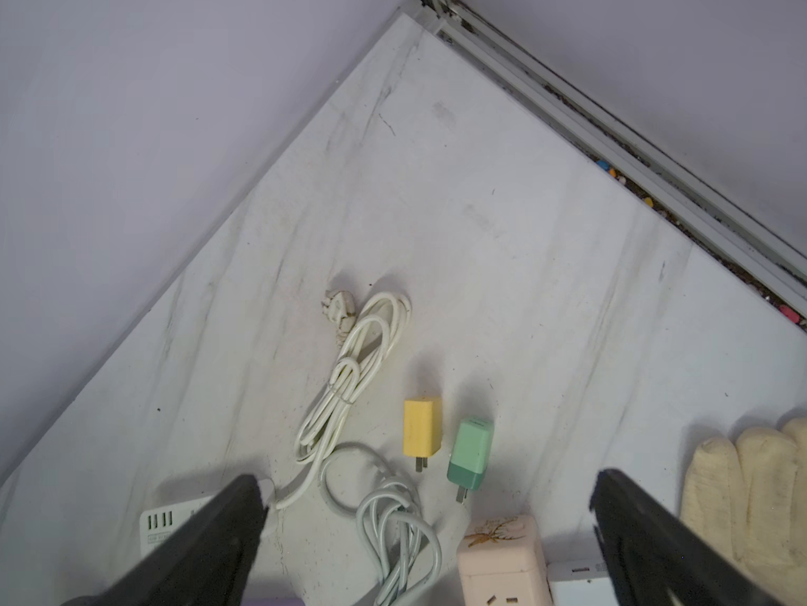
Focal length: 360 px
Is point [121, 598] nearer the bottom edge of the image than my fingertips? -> Yes.
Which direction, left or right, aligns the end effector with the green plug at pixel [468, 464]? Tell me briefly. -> Going by the photo, right.
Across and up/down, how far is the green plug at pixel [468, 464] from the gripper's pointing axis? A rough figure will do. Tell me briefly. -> Go 3 cm right and 15 cm down.
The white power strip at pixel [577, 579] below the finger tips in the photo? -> Yes.
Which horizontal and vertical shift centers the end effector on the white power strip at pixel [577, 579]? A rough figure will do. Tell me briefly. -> You'd go 11 cm right and 20 cm down.
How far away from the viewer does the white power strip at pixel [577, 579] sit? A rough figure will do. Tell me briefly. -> Close to 26 cm.
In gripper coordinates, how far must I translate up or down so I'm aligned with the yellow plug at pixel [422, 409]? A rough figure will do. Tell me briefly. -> It's 13 cm down.
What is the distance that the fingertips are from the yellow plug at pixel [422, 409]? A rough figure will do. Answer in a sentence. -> The fingertips are 21 cm from the yellow plug at pixel [422, 409].
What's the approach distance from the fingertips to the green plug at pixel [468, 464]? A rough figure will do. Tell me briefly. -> 14 cm in the pointing direction.
